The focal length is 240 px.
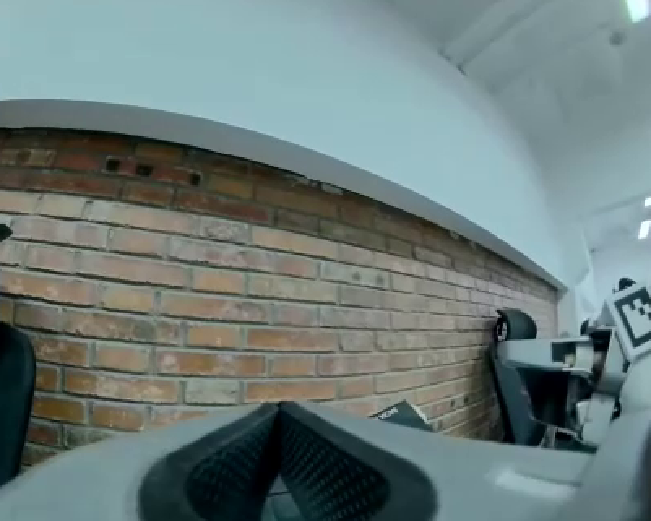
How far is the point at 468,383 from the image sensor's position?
864 millimetres

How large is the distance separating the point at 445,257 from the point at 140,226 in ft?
3.216

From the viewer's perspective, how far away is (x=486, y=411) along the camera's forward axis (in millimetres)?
921

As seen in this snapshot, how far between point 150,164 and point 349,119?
0.493 m

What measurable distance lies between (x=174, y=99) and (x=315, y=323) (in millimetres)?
566

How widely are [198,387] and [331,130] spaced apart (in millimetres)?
634

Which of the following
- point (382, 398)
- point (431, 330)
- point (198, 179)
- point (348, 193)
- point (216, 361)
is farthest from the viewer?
point (431, 330)

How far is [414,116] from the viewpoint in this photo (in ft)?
2.565

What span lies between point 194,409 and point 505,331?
1264 millimetres

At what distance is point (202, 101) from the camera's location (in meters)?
0.402

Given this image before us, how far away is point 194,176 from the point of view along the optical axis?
0.498 m

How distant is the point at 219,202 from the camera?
1.698 feet

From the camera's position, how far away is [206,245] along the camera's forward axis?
47.9 centimetres

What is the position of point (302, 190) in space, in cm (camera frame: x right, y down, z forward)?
(-5.7, -18.6, 64.3)

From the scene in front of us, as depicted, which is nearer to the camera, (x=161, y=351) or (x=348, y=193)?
(x=161, y=351)

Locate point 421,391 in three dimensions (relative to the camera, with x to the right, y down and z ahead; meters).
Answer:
(0.319, 0.409, 0.711)

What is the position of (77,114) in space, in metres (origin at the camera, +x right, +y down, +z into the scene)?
(-0.467, -0.313, 0.300)

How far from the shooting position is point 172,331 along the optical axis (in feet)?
1.315

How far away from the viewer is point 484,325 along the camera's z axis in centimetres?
100.7

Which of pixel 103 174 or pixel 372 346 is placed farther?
pixel 372 346

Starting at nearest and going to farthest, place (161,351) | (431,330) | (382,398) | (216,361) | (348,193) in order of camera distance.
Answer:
(161,351)
(216,361)
(382,398)
(348,193)
(431,330)

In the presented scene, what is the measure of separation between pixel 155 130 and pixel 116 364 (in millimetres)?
477
